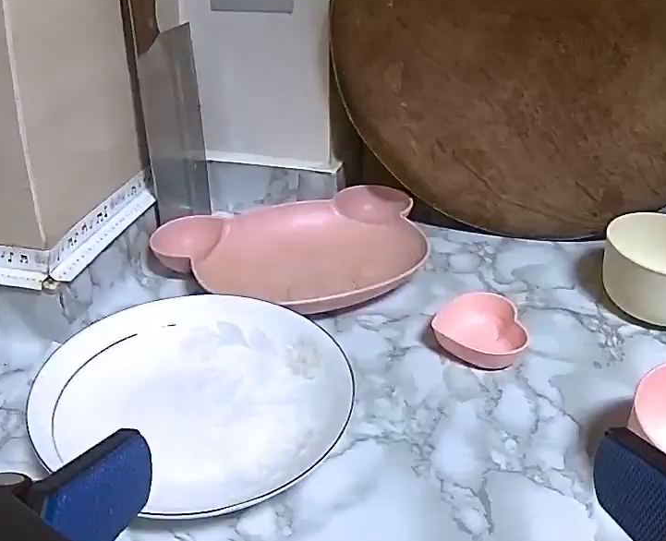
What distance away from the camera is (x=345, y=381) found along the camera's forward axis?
1.383 ft

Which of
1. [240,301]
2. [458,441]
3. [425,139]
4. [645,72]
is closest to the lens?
[458,441]

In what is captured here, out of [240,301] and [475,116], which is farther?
[475,116]

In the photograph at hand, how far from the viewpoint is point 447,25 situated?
1.764ft

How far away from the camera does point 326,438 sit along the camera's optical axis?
398 millimetres

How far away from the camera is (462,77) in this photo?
56.2 cm

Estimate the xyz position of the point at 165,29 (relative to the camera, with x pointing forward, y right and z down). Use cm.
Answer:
(57.2, -14.9, -21.2)

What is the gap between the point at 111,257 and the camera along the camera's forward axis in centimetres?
53.5

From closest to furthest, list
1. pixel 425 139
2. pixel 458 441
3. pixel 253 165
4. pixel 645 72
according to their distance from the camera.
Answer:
pixel 458 441, pixel 645 72, pixel 425 139, pixel 253 165

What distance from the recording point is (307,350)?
45.9 cm

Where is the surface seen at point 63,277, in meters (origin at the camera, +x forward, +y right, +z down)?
(0.473, -0.194, 0.005)

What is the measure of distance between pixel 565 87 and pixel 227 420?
1.257 ft

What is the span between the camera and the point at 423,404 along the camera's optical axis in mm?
445

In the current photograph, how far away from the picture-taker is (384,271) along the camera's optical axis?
571 mm

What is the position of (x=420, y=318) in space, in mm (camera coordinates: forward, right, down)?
(527, 67, 37)

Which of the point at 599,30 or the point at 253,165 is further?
the point at 253,165

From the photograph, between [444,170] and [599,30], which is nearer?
[599,30]

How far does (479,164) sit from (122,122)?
31.1 cm

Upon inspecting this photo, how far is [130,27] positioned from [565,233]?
1.403ft

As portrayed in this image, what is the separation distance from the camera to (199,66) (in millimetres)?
624

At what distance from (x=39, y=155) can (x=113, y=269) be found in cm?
12.7

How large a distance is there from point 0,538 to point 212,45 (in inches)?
23.21

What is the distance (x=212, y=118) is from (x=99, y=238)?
0.618ft
